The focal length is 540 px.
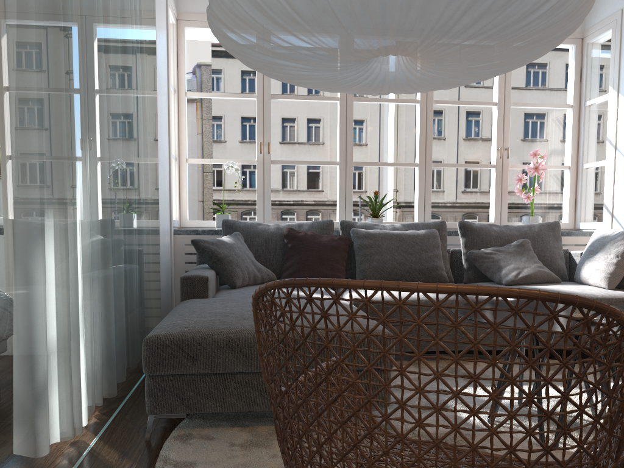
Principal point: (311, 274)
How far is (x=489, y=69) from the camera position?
222 cm

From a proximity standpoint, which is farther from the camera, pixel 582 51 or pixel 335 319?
pixel 582 51

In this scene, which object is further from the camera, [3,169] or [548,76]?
[548,76]

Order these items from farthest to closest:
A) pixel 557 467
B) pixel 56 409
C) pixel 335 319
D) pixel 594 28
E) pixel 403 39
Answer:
pixel 594 28 > pixel 335 319 > pixel 403 39 > pixel 56 409 > pixel 557 467

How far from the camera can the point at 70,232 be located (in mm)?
1773

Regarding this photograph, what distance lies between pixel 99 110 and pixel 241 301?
1.10m

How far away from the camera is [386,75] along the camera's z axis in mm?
2332

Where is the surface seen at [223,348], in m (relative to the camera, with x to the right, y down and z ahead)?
(-0.33, 0.28, 2.03)

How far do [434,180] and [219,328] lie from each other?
175 ft

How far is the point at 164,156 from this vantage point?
3712 mm

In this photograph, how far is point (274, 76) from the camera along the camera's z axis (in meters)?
2.39

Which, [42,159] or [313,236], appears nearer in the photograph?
[42,159]

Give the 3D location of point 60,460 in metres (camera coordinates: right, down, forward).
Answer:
(-0.78, 0.58, 1.67)

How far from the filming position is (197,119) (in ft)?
195

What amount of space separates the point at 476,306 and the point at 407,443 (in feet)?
0.84

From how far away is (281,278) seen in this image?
12.0ft

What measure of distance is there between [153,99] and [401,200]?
5230cm

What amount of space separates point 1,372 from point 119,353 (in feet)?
3.76

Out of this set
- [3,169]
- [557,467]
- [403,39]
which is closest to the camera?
[557,467]

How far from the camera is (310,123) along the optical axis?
5834cm

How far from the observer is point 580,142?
4.72 meters

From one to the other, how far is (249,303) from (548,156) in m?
52.6

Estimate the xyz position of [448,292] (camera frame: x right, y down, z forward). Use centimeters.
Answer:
(20, 3, 80)
